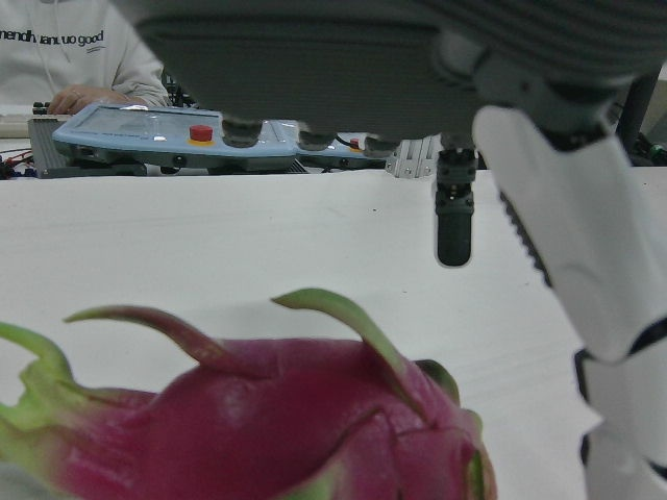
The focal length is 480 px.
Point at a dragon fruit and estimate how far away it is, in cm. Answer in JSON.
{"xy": [286, 419], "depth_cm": 13.8}
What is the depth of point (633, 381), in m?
0.078
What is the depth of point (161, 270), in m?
0.369
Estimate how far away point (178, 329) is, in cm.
15.5
